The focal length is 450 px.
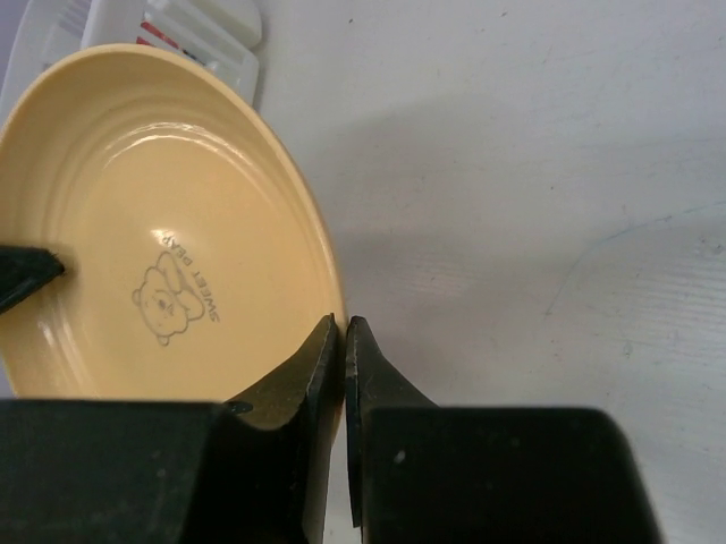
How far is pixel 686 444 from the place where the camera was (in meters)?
0.181

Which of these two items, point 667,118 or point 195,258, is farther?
point 667,118

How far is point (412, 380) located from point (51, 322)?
0.664ft

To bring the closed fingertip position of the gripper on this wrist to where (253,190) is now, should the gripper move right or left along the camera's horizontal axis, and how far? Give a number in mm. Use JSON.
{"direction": "left", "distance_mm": 35}

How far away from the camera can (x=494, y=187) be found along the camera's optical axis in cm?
26.2

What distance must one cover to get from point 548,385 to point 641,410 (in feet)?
0.135

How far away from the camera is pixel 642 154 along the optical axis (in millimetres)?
211

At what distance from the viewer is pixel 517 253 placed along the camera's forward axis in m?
0.245

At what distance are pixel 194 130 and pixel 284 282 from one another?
0.070 metres

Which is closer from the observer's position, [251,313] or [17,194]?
[251,313]

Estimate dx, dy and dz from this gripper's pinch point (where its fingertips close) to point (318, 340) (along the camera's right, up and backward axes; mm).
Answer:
(-6, 0, 31)

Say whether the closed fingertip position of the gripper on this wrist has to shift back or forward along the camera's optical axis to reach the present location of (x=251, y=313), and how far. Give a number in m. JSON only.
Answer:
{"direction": "forward", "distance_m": 0.026}

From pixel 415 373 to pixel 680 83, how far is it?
7.97 inches

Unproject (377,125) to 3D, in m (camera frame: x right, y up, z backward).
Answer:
(0.011, 0.117, -0.336)

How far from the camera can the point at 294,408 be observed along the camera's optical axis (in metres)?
0.074

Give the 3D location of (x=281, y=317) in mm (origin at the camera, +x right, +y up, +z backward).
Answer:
(-31, -15, -169)

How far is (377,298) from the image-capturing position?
0.307 meters

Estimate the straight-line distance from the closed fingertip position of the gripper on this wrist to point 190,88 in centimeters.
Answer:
10.2

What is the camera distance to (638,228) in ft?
0.679

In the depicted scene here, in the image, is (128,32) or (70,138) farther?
(128,32)

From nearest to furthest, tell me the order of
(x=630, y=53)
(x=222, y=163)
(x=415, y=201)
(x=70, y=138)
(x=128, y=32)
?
(x=222, y=163) → (x=70, y=138) → (x=630, y=53) → (x=415, y=201) → (x=128, y=32)

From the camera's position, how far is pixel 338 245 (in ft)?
1.120

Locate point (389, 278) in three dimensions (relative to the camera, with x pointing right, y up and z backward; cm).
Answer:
(1.8, 0.0, -30.2)

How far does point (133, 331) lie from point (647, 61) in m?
0.282

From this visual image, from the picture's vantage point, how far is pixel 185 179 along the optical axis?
180 mm

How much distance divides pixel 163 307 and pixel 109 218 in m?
0.050

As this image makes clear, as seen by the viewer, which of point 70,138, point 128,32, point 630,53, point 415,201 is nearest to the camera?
point 70,138
